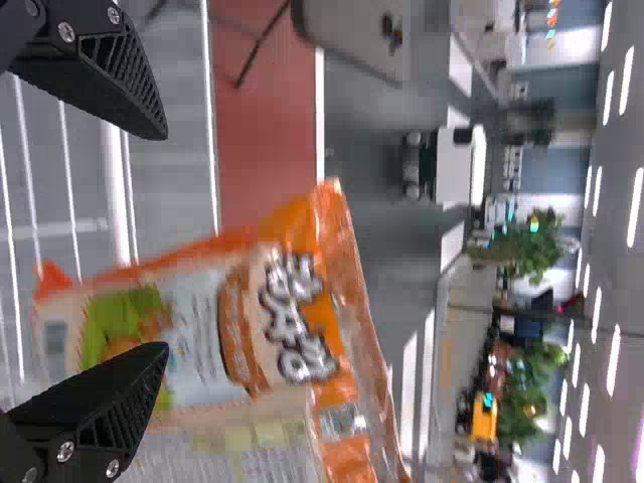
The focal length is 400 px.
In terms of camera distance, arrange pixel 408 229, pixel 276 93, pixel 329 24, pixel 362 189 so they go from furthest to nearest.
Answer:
pixel 408 229 > pixel 362 189 > pixel 276 93 > pixel 329 24

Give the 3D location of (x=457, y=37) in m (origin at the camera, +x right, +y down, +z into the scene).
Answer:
(1.828, -2.824, 5.501)

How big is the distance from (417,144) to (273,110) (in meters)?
2.111

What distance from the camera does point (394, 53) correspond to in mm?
1264

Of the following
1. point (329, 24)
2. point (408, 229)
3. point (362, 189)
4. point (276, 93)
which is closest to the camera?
point (329, 24)

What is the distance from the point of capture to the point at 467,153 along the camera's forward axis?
3.543m

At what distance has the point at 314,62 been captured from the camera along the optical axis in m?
2.303

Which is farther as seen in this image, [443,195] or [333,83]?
[443,195]

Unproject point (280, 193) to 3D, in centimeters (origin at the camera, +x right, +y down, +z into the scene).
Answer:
(-24.6, -24.3, 212.0)

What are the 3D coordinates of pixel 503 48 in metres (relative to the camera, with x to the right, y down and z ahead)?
(2.856, -3.081, 6.343)

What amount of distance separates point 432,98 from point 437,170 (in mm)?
1387

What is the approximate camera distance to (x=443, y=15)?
4.864 m

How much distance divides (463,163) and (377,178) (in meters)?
0.856

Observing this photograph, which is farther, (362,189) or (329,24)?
(362,189)

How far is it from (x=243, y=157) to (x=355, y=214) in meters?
1.316

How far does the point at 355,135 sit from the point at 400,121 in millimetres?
1069

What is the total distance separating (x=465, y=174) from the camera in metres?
3.590

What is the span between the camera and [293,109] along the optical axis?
2159 millimetres

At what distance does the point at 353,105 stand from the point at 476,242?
557.2cm

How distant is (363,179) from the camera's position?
3086 mm

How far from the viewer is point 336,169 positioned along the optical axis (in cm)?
265.8

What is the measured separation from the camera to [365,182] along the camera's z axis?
123.30 inches
